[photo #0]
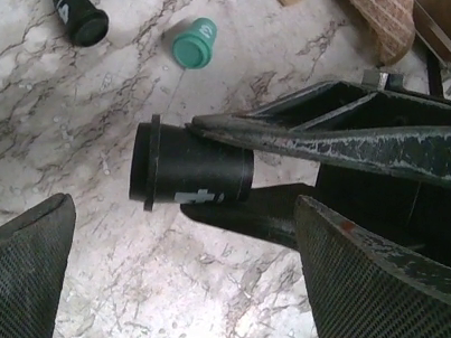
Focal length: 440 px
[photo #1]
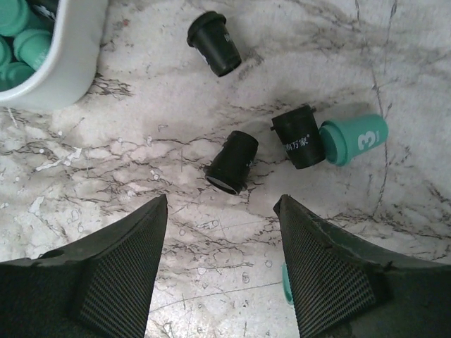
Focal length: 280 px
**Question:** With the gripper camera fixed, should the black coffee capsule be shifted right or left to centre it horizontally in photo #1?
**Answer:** left

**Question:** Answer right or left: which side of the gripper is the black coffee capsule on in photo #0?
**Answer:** left

